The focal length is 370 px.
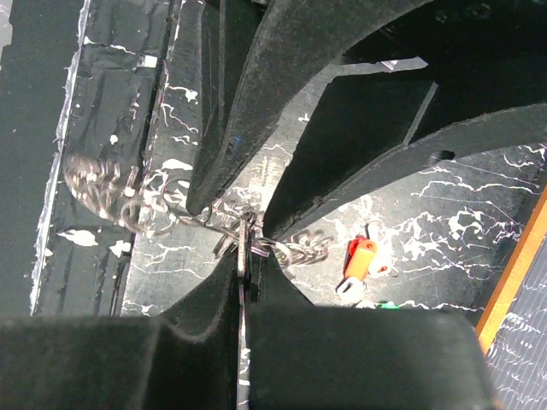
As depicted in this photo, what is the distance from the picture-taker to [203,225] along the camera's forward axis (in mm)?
339

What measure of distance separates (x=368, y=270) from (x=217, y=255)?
0.152 meters

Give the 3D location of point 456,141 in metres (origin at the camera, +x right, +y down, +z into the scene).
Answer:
(0.052, -0.018, 0.106)

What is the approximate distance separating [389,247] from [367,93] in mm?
271

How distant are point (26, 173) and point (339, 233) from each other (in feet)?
0.928

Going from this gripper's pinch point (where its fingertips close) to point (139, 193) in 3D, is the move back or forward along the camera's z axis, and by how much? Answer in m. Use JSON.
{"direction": "forward", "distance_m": 0.177}

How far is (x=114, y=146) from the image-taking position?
320mm

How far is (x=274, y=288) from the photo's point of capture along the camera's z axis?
0.310 ft

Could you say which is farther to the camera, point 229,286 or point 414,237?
point 414,237

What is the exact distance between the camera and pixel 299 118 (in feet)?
1.148

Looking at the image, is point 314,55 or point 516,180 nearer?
point 314,55

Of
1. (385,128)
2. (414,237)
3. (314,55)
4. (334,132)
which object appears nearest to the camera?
(314,55)

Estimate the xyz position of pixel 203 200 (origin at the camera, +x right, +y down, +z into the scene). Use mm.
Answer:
(-25, -2, 134)

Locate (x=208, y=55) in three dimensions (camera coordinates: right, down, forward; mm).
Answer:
(-24, -55, 135)

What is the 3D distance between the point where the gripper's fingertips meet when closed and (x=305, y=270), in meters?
0.221

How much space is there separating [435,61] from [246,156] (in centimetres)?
6.4

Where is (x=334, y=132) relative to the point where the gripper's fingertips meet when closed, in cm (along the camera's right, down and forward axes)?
(3.3, -4.7, -0.6)

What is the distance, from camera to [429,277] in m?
0.391

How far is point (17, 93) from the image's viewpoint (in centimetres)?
29.9

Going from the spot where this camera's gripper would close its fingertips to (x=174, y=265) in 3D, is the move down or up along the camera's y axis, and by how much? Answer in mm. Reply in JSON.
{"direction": "down", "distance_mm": 36}

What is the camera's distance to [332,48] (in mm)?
81

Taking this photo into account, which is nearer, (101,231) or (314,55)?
(314,55)

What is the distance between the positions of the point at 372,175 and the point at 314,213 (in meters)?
0.027

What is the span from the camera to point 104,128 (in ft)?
1.040

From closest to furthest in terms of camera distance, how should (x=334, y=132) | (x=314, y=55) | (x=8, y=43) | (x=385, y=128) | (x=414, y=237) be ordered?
(x=314, y=55), (x=385, y=128), (x=334, y=132), (x=8, y=43), (x=414, y=237)

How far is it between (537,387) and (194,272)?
16.49 inches

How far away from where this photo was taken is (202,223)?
338mm
